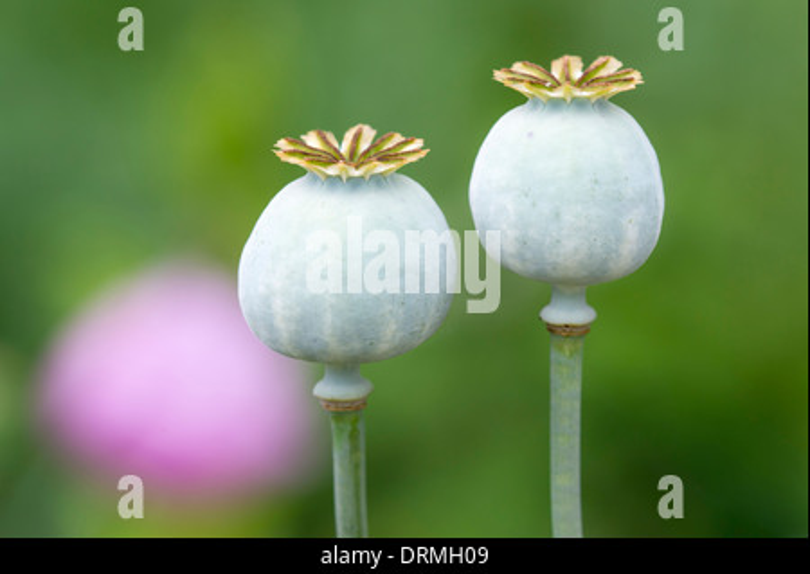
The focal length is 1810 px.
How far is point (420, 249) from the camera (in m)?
0.330
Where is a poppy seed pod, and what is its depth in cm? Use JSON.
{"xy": [344, 254], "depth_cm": 32.5}
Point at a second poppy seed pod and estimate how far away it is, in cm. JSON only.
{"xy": [569, 177], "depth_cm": 33.6}
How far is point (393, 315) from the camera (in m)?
0.329
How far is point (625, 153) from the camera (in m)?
0.341
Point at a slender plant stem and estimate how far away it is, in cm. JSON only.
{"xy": [566, 436], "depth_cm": 36.2}
